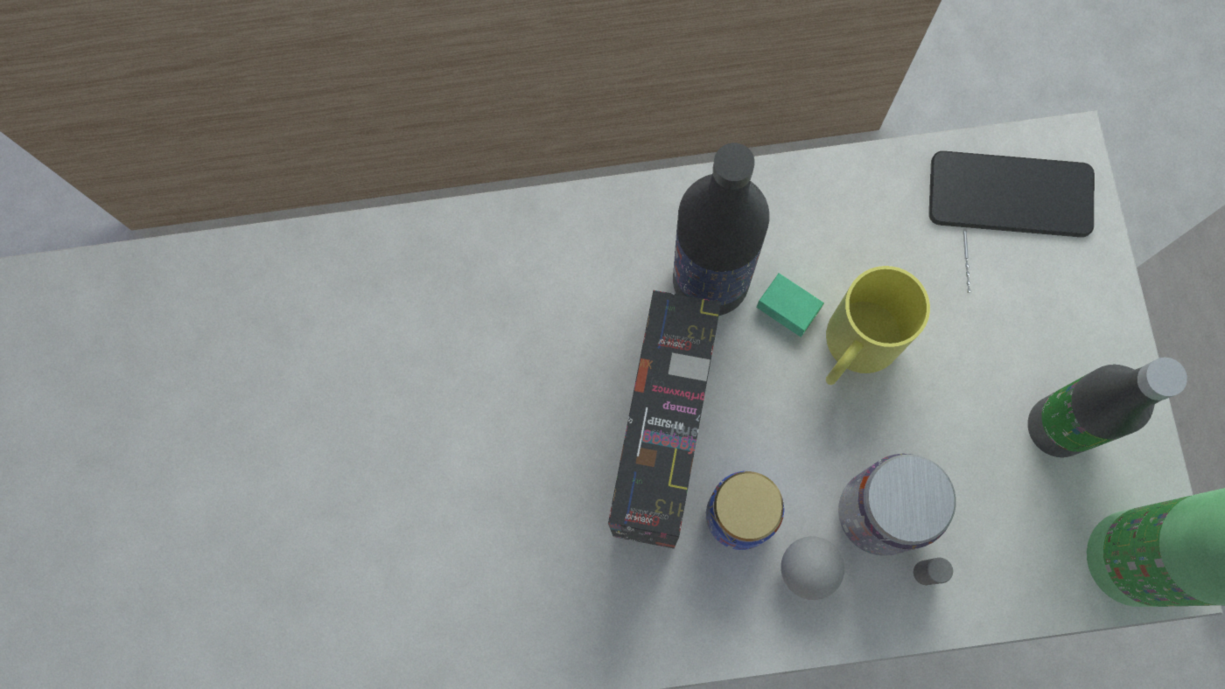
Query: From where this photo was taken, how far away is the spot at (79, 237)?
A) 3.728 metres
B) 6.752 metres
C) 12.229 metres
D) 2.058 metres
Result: D
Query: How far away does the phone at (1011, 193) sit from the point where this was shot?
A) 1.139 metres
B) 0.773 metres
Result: A
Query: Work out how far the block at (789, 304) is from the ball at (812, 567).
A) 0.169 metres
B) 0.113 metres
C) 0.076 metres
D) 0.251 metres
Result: D
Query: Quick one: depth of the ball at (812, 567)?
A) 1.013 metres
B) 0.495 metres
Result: A
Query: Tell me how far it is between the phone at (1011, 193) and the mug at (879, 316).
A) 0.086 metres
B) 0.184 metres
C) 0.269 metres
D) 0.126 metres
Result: B
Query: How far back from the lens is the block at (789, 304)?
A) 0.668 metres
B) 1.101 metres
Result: B
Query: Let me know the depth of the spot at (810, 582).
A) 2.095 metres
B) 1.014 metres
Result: B
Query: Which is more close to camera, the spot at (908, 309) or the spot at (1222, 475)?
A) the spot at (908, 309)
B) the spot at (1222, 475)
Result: A
